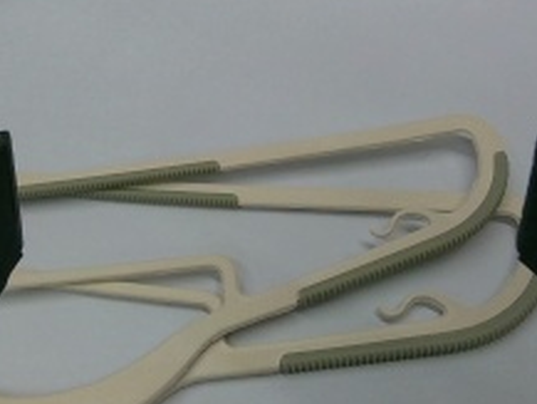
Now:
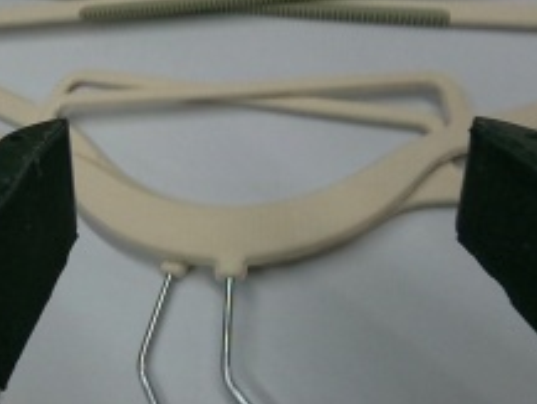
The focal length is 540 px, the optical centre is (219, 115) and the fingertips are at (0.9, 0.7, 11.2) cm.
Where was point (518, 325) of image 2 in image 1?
out of view
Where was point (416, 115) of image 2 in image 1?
[201, 295]
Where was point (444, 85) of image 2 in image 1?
[223, 268]
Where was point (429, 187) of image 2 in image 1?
[203, 363]
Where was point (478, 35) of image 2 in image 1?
[260, 215]
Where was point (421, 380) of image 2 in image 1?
out of view
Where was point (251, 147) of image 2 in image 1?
[66, 332]
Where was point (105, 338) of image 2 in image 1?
out of view
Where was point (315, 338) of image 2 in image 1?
out of view
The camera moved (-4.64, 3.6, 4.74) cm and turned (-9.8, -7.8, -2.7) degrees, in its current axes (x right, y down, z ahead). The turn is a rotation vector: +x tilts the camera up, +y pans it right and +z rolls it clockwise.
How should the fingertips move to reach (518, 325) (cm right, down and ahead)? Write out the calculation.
Same point in image 1: out of view, so can't triangulate
Depth: about 14.1 cm
Right of the camera = (x - centre x) * depth / focal length = (518 - 219) * 14.1 / 540 = 7.8 cm
Down from the camera = (y - centre y) * depth / focal length = (325 - 115) * 14.1 / 540 = 5.5 cm
Offset = (right, down, depth) - fingertips = (7.8, 5.5, 14.1) - (0.9, 0.7, 11.2) = (6.9, 4.8, 2.9) cm
If I closed now, would that point be between the fingertips? no
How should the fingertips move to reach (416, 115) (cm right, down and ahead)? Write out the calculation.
Same point in image 1: (201, 295)
Lens distortion: small
Without the rotation = (201, 295) rotated by (9.8, 7.8, 2.7) degrees = (268, 198)
Shift in x = 268 - 416 = -148 px
Pixels from centre = 268 - 219 = 49 px
Depth = (focal length * move right - pixels from centre * move ahead) / shift = (540 * (-4.64) - 49 * 4.74) / (-148) = (-2505.6 - 232.26) / (-148) = -2737.86 / (-148) = 18.5 cm
Right of the camera = (x - centre x) * depth / focal length = (416 - 219) * 18.5 / 540 = 6.7 cm
Down from the camera = (y - centre y) * depth / focal length = (115 - 115) * 18.5 / 540 = 0.0 cm
Offset = (right, down, depth) - fingertips = (6.7, 0.0, 18.5) - (0.9, 0.7, 11.2) = (5.8, -0.7, 7.3) cm
If I closed now, would that point be between the fingertips? no
